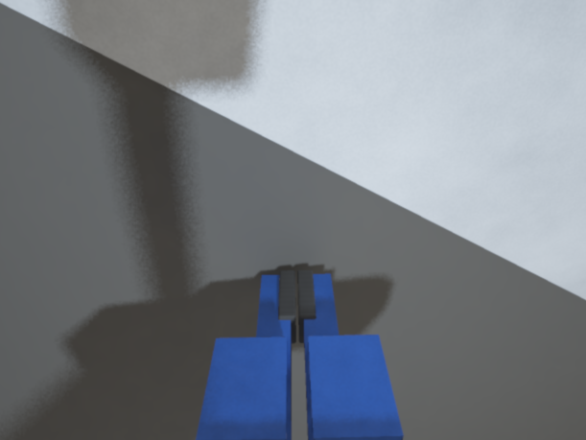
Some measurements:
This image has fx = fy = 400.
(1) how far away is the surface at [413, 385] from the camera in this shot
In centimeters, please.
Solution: 25.6 cm
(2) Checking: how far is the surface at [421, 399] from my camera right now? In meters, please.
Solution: 0.274 m
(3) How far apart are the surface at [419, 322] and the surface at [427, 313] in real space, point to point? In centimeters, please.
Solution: 0.7 cm
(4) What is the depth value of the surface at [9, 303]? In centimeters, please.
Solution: 14.1 cm
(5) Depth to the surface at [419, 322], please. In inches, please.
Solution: 8.0 in
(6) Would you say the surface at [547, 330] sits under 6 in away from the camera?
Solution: No
